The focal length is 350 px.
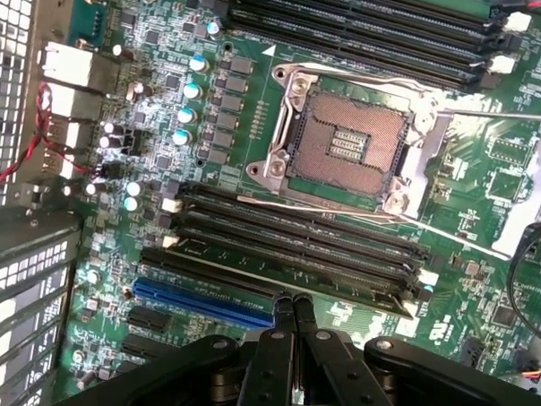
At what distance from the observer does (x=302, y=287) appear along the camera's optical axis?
185 millimetres

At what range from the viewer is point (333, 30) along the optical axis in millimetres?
189

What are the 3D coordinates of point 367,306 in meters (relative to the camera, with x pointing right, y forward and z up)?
(0.051, 0.184, -0.054)

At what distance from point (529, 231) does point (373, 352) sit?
14.6cm

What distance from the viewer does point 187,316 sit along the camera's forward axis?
0.733ft

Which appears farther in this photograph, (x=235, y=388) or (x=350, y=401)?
(x=235, y=388)

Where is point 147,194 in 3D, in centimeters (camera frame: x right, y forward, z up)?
(-7.4, 21.2, 0.5)

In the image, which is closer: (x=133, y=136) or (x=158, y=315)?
(x=133, y=136)

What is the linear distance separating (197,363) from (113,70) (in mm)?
171

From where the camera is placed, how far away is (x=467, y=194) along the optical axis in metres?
0.200

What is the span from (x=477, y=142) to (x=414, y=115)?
4.0cm

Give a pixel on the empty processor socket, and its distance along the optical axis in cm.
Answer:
(347, 140), 19.8 cm

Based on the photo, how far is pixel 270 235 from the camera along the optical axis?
0.209 metres

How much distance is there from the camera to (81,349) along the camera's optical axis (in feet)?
0.759

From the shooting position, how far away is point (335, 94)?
7.57 inches

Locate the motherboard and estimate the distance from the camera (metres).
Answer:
[483,281], 0.207 metres

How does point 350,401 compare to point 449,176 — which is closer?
point 350,401

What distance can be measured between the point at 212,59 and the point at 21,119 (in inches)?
4.03

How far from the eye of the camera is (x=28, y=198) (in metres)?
0.187
